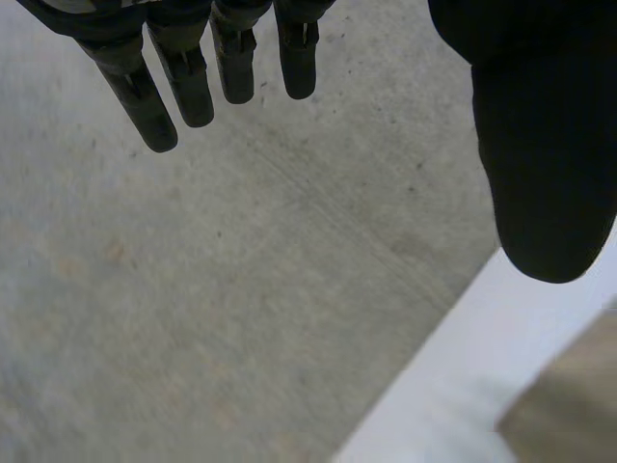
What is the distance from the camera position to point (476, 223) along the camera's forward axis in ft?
1.83

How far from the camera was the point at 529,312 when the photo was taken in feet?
1.28

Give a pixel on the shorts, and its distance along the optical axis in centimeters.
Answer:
(569, 405), 28.4 centimeters

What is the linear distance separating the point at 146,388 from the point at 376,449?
0.31 meters

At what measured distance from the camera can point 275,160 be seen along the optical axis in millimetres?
554

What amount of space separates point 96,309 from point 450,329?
47.6cm

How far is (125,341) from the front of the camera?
1.663 feet

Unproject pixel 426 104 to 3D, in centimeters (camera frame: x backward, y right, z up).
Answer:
(-58.0, 18.0, 20.0)

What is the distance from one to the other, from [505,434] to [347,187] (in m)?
0.35

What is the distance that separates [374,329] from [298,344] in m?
0.11

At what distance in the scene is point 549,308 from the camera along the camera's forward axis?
0.37 m

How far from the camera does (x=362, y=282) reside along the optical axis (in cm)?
53.7

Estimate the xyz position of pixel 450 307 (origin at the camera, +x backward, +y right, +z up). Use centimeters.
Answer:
(-53.7, 20.1, -10.3)

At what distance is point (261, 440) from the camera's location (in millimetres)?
500

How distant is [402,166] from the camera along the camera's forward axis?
56.4cm
